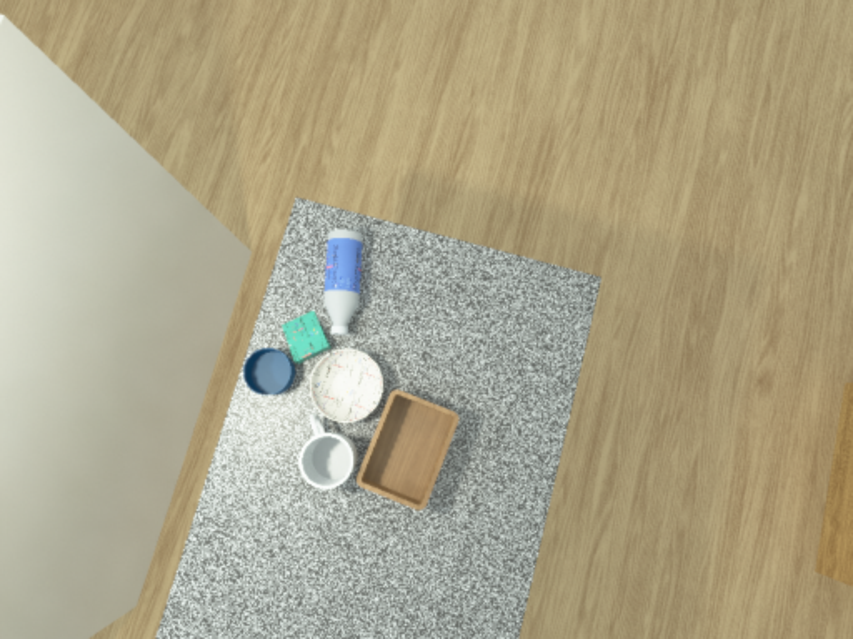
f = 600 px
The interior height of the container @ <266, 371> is 5 centimetres.
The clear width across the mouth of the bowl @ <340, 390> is 13 centimetres.
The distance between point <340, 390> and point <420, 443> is 18 centimetres.
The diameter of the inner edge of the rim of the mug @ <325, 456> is 8 centimetres.
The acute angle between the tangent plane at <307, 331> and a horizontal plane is 25 degrees.
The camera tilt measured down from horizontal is 81 degrees.
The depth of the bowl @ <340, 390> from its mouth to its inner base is 4 centimetres.
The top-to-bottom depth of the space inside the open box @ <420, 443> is 6 centimetres.
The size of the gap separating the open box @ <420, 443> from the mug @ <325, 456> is 1 centimetre.
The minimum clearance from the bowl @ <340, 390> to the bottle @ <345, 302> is 3 centimetres.
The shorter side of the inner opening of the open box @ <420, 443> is 11 centimetres.
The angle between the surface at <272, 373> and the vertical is 90 degrees.
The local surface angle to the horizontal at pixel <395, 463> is 0 degrees.
